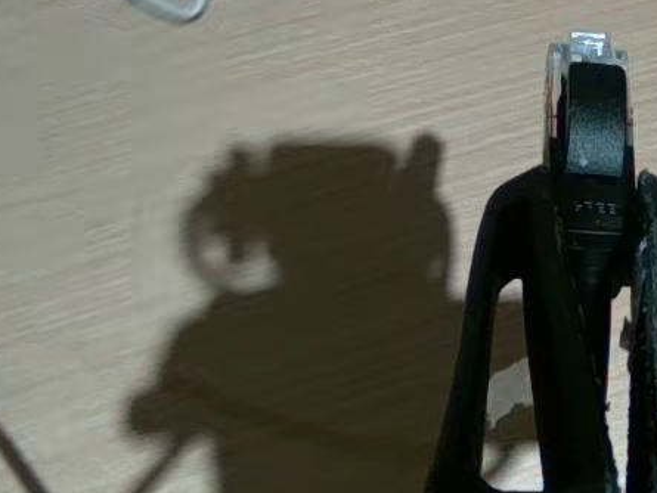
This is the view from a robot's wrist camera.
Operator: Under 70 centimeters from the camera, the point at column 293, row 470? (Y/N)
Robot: Y
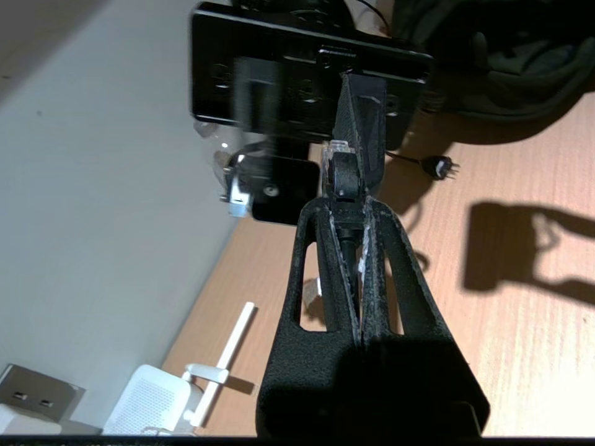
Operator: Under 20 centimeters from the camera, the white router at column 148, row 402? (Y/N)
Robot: N
